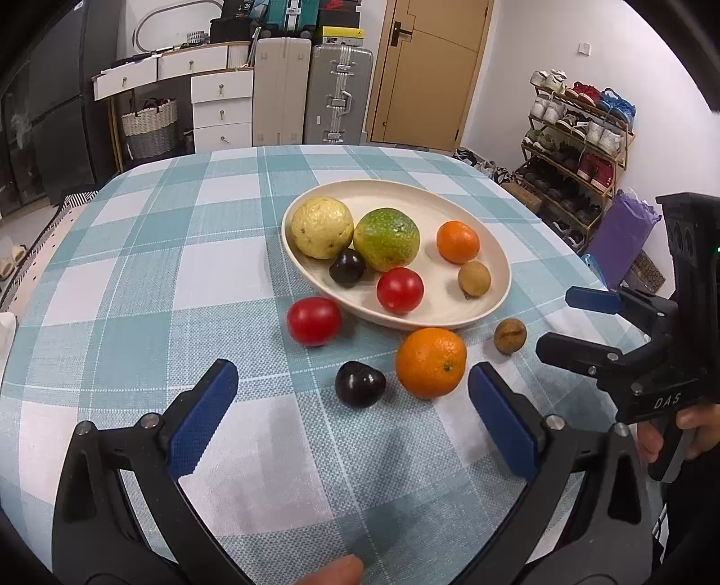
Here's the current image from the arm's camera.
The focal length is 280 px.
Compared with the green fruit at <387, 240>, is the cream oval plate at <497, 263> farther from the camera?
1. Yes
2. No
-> 1
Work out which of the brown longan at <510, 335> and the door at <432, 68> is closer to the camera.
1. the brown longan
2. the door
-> 1
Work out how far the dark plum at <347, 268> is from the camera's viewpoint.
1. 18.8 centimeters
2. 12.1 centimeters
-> 1
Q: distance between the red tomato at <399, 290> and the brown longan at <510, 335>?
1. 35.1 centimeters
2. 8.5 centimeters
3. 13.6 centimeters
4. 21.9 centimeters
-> 2
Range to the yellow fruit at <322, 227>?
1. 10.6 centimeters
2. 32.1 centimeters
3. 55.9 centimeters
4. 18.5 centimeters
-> 4
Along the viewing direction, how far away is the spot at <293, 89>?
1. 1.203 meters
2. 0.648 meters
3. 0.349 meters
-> 1
